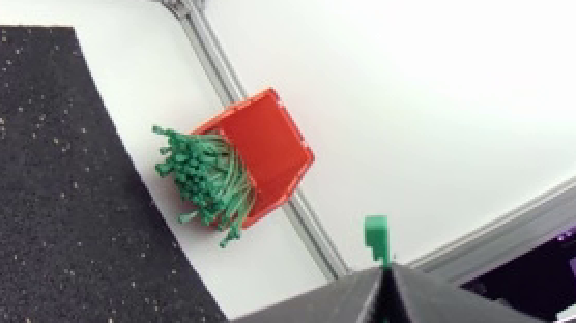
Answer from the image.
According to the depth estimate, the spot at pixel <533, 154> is 78.2 centimetres from the camera.
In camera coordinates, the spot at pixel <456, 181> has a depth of 83.5 centimetres.
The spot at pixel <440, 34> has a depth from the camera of 79.0 centimetres.
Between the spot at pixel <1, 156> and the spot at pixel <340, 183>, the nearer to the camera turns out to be the spot at pixel <1, 156>.
